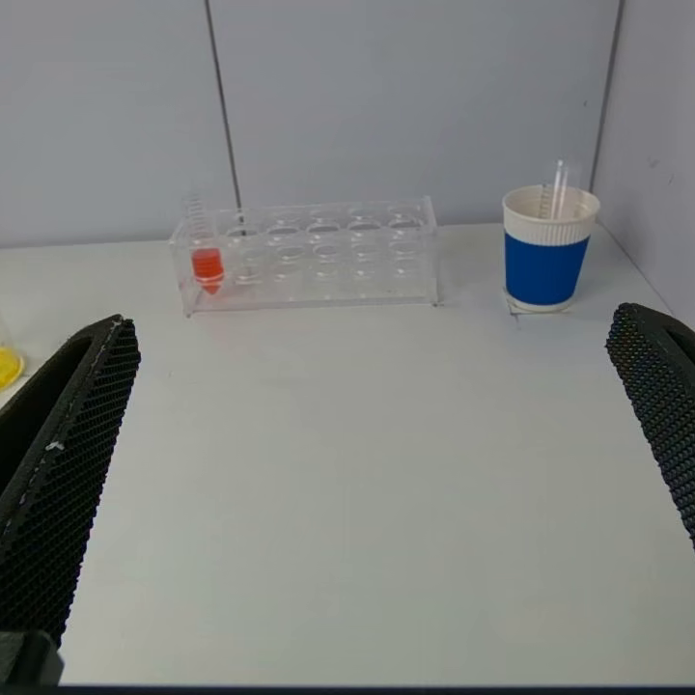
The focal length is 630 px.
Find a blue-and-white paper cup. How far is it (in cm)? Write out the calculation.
Position in the image: (545, 242)
Edge pixels: (505, 249), (586, 247)
Apparent size = √((586 - 505)² + (249 - 247)²) = 81 px
Physical size ≈ 6.3 cm
Depth = focal length · physical size / apparent size = 630 · 6.3 / 81 = 49.0 cm
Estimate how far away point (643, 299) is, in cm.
55.1
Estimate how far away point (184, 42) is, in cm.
62.7
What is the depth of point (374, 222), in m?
0.72
